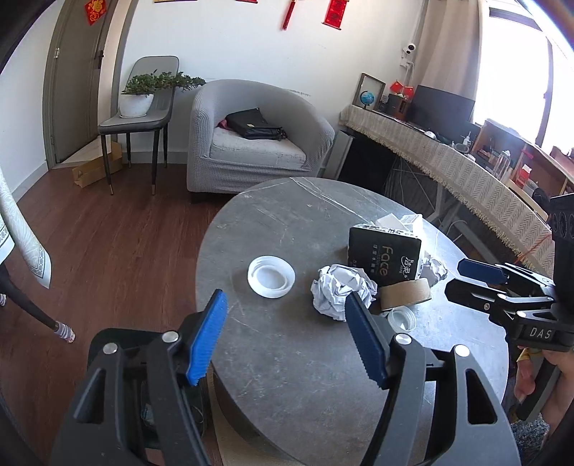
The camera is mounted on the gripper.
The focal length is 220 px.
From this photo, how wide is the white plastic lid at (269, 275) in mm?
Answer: ~42mm
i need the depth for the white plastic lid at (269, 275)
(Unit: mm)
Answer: ~192mm
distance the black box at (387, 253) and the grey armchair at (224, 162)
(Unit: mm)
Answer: ~925mm
